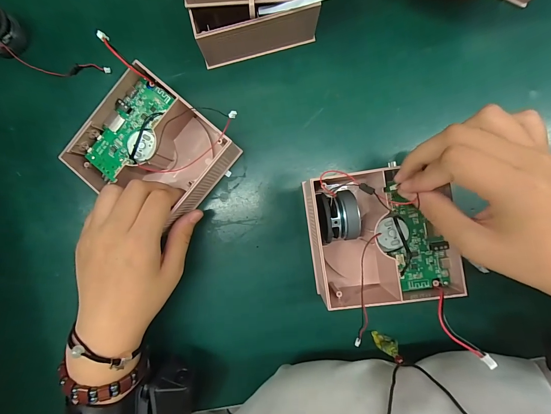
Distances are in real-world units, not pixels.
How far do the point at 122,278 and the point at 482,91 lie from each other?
33.1 cm

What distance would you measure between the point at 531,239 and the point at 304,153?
16.4cm

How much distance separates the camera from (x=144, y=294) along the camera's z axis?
20.1cm

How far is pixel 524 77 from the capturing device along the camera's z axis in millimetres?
268

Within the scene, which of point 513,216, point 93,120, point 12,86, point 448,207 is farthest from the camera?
point 12,86

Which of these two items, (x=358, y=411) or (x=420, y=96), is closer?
(x=358, y=411)

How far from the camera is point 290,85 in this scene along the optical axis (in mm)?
262

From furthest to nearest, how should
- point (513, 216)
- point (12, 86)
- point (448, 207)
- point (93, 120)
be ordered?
point (12, 86), point (93, 120), point (448, 207), point (513, 216)

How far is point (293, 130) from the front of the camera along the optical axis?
0.264 metres

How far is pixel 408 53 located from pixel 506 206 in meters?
0.171

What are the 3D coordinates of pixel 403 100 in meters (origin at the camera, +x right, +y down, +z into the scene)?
(0.112, -0.094, 0.263)

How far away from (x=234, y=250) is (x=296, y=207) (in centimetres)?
7.0

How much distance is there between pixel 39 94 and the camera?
0.836 feet

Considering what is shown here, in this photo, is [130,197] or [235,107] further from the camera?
[235,107]

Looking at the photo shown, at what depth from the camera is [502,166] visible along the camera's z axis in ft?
0.534

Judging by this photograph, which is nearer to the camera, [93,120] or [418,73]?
[93,120]

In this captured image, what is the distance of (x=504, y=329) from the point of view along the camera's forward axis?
27.6cm

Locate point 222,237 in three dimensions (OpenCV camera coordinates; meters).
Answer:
(-0.050, 0.028, 0.265)

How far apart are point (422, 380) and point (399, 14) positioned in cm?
29.3

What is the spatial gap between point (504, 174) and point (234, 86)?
0.209m

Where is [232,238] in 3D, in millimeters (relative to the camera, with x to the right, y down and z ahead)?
(-41, 29, 265)

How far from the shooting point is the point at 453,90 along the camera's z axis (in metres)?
0.267

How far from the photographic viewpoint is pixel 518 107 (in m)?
0.266
